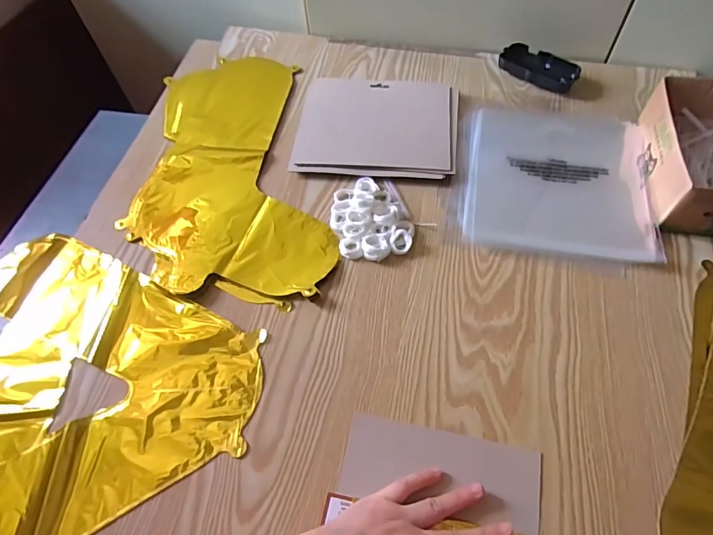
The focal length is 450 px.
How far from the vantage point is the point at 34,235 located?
1.866 feet

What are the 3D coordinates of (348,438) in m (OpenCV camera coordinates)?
(-0.007, 0.153, 0.395)

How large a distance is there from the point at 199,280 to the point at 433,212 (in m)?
0.280

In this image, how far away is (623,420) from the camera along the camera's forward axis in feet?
1.283

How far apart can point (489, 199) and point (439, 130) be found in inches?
4.72

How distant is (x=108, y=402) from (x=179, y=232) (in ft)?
0.671

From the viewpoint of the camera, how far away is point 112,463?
0.392 m

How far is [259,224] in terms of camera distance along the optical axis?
20.97 inches

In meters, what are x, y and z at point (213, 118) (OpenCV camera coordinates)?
(-0.204, -0.213, 0.649)

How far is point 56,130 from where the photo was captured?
3.648 feet

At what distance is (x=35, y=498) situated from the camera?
37.7 centimetres

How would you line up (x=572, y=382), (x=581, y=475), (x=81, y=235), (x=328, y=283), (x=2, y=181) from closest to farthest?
(x=581, y=475)
(x=572, y=382)
(x=328, y=283)
(x=81, y=235)
(x=2, y=181)

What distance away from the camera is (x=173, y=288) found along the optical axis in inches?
19.17

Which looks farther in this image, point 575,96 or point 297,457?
point 575,96

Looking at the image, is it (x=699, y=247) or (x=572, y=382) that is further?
(x=699, y=247)

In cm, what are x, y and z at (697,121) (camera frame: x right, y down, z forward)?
(41.7, -17.8, 54.3)

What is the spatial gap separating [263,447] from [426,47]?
650 mm

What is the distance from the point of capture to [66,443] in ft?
1.325

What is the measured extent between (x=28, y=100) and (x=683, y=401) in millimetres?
1339

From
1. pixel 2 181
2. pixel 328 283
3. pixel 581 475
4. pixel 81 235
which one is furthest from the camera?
pixel 2 181

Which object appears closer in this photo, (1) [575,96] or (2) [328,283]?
(2) [328,283]

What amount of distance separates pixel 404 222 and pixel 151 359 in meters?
0.305

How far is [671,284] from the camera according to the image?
0.465m
